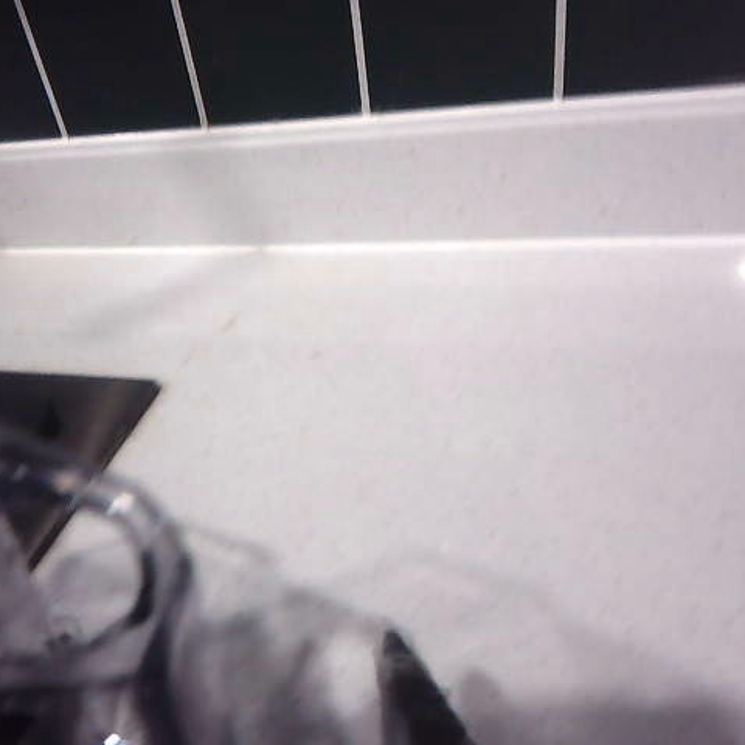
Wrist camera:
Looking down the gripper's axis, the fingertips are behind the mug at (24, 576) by 7.4 cm.
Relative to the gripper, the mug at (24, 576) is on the left.
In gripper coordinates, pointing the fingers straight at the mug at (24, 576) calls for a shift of 6.8 cm left and 6.9 cm down.
